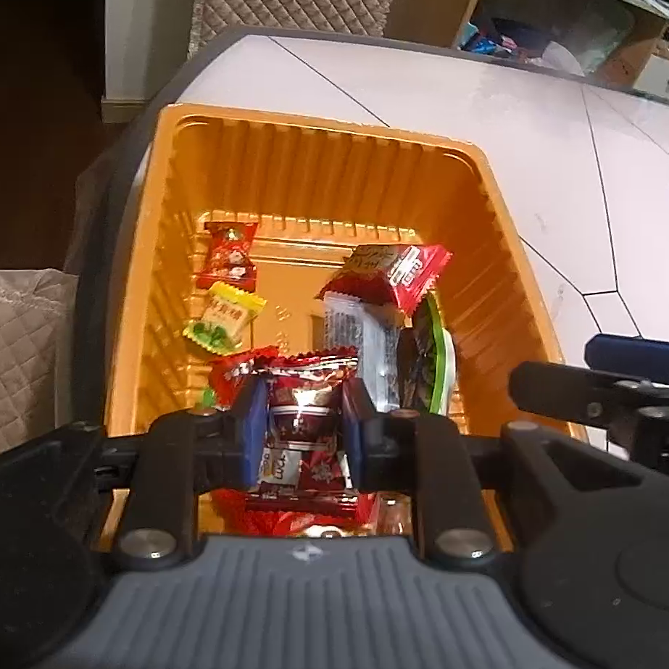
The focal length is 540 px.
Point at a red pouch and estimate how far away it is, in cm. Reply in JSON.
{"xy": [383, 274], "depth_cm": 29.3}
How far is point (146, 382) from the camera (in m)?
0.211
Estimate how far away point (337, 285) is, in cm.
31.3
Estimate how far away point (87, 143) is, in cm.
140.6
